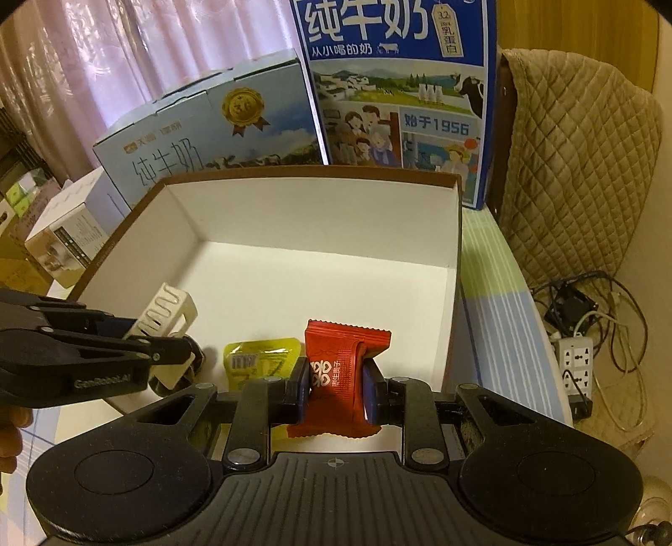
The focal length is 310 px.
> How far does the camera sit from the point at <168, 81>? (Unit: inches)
38.1
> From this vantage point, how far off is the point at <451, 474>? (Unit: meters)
0.053
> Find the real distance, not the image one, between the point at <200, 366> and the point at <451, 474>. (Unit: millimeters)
299
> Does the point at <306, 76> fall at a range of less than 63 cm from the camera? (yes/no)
Yes
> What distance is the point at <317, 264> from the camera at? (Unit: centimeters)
35.9
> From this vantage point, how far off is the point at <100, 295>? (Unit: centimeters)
27.8
